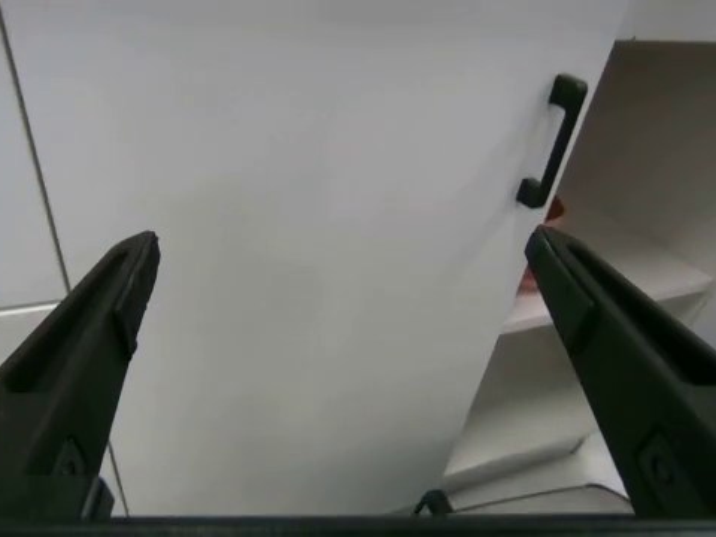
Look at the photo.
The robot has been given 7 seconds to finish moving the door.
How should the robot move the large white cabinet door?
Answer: It should grip the handle firmly and swing the door slowly, keeping its fingers clear of the edge.
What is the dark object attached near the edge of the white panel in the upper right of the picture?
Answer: It is a dark bar-shaped door handle.
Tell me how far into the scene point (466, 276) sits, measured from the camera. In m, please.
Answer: 0.431 meters
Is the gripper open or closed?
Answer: The gripper is open, with its two fingers spread wide apart.
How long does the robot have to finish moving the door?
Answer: 7 seconds
